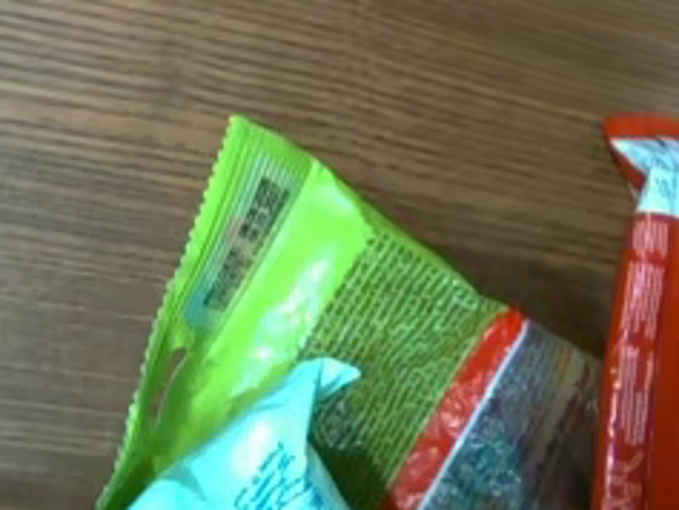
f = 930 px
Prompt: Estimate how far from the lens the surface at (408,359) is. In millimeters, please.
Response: about 218 millimeters

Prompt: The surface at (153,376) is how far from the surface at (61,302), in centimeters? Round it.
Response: about 3 centimeters

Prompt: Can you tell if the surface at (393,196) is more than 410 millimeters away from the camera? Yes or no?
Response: no

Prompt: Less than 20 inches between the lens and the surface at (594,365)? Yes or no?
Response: yes

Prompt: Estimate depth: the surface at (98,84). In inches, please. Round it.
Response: about 8 inches

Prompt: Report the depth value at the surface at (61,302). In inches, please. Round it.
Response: about 8 inches

